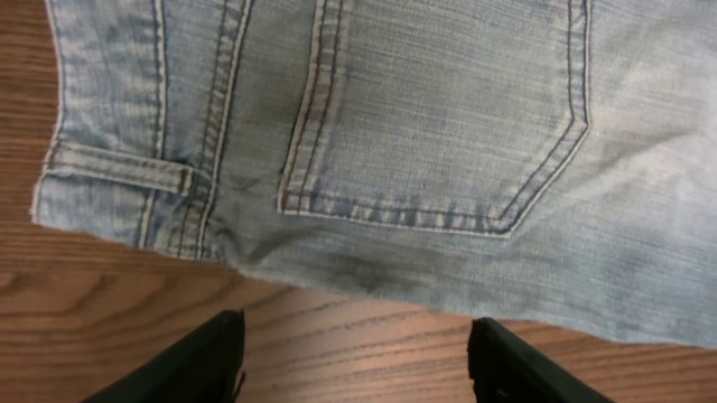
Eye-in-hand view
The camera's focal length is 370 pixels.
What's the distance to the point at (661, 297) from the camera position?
18.3 cm
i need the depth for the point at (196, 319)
18.7 cm
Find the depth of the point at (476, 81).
16.4 cm
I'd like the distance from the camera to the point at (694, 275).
18.8 cm
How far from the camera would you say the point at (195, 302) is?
18.4 cm
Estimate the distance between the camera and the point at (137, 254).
17.5 cm
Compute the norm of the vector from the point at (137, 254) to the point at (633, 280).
24.6 cm
